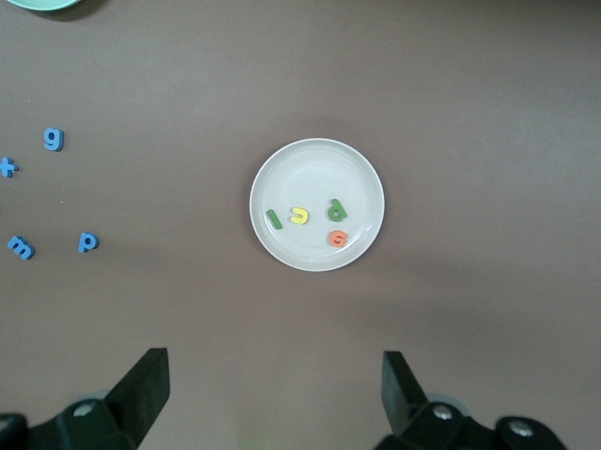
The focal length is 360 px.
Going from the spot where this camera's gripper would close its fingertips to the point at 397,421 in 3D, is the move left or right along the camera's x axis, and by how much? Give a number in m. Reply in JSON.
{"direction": "right", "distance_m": 0.044}

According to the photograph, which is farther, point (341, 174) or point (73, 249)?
point (73, 249)

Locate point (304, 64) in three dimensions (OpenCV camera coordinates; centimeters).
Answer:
(0.3, -23.5, 52.3)

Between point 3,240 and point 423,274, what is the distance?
0.682 m

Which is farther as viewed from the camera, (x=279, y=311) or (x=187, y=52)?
(x=279, y=311)

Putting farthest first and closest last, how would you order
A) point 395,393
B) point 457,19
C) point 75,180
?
point 75,180 > point 457,19 > point 395,393

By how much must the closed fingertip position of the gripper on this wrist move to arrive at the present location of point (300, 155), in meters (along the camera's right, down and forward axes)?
(0.008, -0.165, 0.372)

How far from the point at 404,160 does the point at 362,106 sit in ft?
0.335

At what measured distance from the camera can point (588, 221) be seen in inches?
21.66

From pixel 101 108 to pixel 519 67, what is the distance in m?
0.616

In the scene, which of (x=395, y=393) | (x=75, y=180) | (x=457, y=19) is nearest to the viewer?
(x=395, y=393)

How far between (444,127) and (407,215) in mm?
140

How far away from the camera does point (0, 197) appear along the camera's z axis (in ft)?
1.879

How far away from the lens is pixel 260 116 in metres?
0.538

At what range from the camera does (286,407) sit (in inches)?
24.62

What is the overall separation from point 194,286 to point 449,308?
16.27 inches

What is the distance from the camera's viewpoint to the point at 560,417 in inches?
23.98

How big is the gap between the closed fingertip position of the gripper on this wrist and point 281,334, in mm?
454

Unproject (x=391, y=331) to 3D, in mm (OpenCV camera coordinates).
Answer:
(144, 172, 592)

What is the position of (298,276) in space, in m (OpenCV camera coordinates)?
(-0.008, 0.079, 0.582)

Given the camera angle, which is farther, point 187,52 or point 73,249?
point 73,249

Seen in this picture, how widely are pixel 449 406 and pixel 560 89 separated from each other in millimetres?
582

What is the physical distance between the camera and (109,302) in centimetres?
60.2

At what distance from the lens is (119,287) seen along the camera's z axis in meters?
0.597

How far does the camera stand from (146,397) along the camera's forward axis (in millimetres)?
127

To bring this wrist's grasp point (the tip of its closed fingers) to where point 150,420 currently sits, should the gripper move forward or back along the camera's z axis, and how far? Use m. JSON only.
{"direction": "back", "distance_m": 0.033}

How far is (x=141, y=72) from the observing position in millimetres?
532
